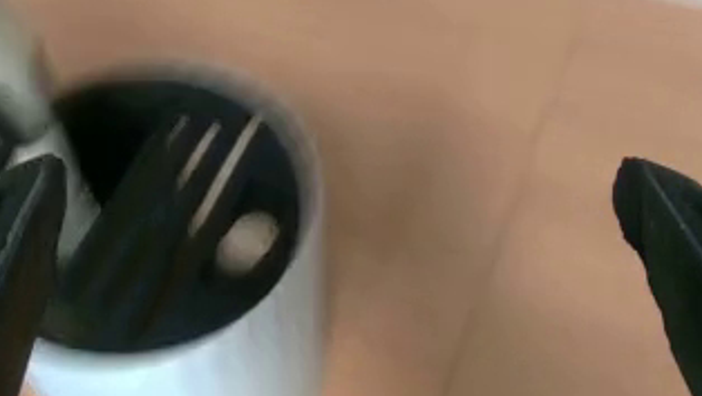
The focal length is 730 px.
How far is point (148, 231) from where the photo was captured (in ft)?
0.92

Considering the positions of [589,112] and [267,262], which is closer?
[267,262]

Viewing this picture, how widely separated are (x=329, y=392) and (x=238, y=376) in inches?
5.04

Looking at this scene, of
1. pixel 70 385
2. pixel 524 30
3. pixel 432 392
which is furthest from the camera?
pixel 524 30

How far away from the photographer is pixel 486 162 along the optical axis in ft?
1.73

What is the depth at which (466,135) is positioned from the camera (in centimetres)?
54.1

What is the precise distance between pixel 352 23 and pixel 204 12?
12.7 cm

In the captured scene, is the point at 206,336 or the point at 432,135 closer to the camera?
the point at 206,336

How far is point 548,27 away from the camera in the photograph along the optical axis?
0.61 m

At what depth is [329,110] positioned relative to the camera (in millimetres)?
552

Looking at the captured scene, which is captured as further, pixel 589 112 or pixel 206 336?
pixel 589 112

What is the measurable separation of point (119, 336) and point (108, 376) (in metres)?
0.02

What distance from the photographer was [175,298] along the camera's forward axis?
0.29 meters

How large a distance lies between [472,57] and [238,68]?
186mm

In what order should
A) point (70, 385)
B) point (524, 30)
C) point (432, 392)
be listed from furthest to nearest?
point (524, 30) → point (432, 392) → point (70, 385)

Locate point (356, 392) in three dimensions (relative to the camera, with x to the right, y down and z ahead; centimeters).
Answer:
(0.2, 11.3, 42.6)

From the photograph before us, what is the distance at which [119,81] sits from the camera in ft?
1.07

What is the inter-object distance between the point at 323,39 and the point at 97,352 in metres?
0.39

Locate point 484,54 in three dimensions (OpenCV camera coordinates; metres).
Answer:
(0.104, -0.114, 0.589)

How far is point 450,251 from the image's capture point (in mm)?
482

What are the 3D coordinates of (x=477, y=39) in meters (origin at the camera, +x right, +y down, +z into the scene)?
(0.101, -0.128, 0.599)

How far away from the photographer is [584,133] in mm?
543

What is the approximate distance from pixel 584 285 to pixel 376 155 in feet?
0.54
